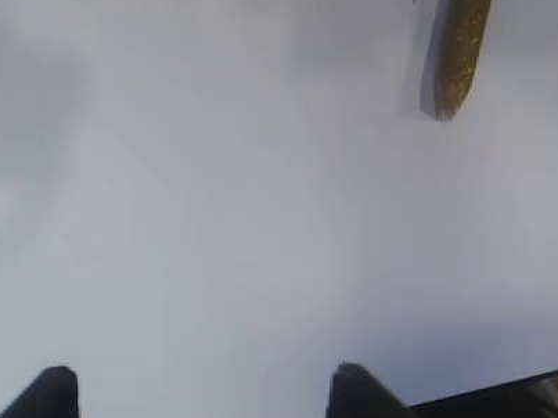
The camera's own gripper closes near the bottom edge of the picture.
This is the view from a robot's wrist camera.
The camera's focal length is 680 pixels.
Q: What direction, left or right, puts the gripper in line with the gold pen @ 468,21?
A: To line up with the gold pen @ 468,21, the gripper must shift right.
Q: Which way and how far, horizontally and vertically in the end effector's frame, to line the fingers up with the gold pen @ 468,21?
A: The in-plane displacement from the gripper axis to the gold pen @ 468,21 amounts to 10.2 centimetres to the right and 5.4 centimetres up.
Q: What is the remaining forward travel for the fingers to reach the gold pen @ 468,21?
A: In the gripper's forward direction, the gap from the tips to the gold pen @ 468,21 measures 17.1 centimetres.
